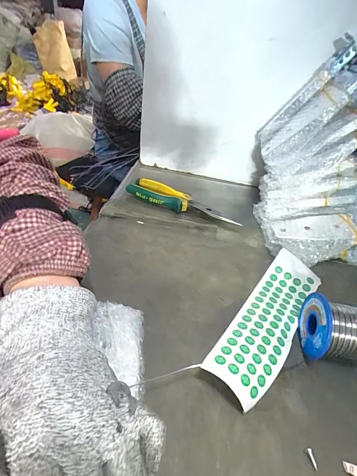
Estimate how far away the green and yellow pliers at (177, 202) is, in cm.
49.3
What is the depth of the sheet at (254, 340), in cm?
32.3
